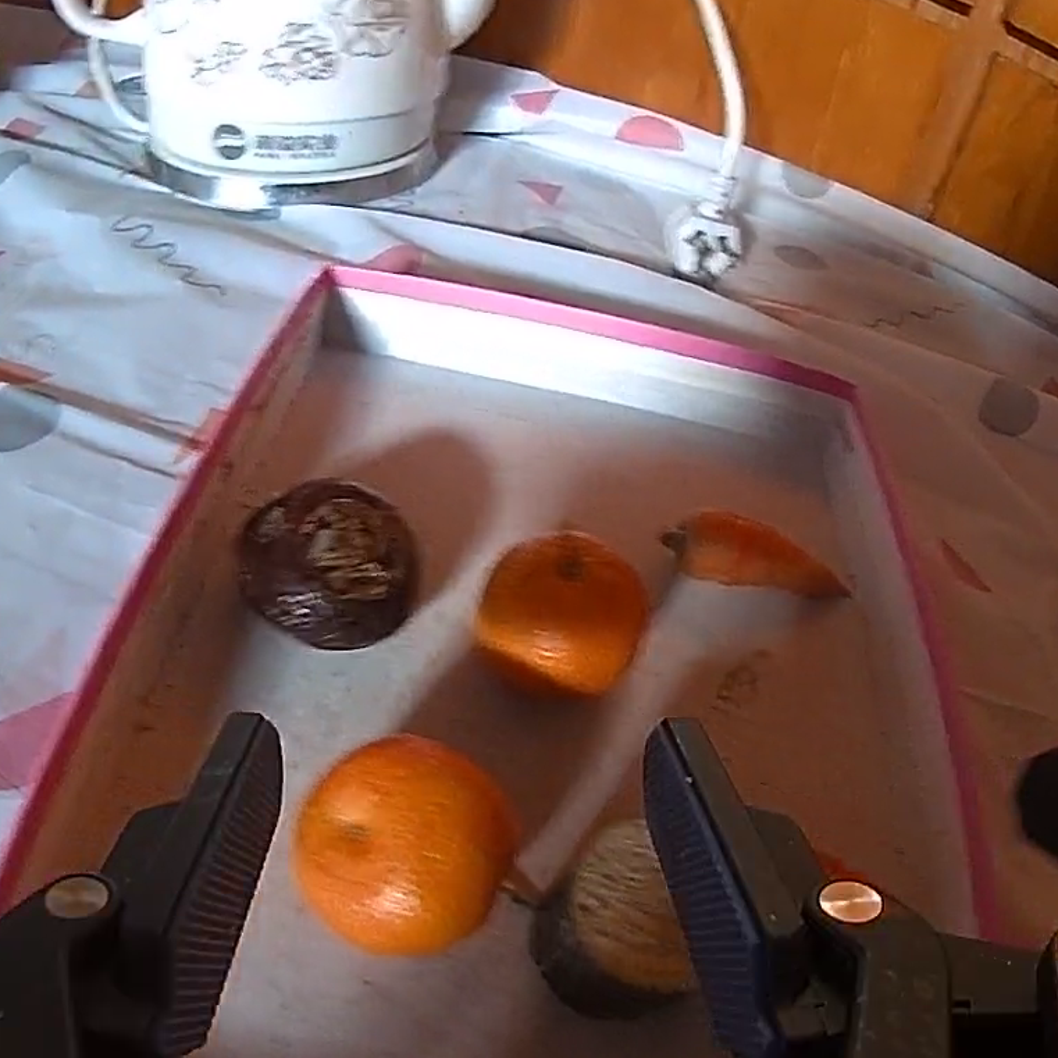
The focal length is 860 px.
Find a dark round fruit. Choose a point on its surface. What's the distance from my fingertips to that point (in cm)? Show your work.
Where the fingertips would meet: at (455, 728), depth ~ 13.1 cm
Dark round fruit: at (328, 563), depth ~ 19.2 cm
Ahead = object depth - fingertip depth = 19.2 - 13.1 = 6.1 cm
Right of the fingertips ~ -2.9 cm
Down from the fingertips ~ -2.2 cm
Distance = sqrt(ahead**2 + right**2 + down**2) = sqrt(6.1**2 + (-2.9)**2 + (-2.2)**2) = 7.1 cm
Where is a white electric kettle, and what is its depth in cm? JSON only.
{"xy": [294, 4], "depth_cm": 30.9}
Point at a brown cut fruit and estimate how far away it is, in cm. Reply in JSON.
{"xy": [613, 915], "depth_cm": 13.6}
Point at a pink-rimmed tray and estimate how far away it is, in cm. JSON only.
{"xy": [273, 401], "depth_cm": 24.8}
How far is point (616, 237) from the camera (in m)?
0.391
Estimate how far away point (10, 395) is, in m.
0.255
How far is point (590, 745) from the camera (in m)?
0.192
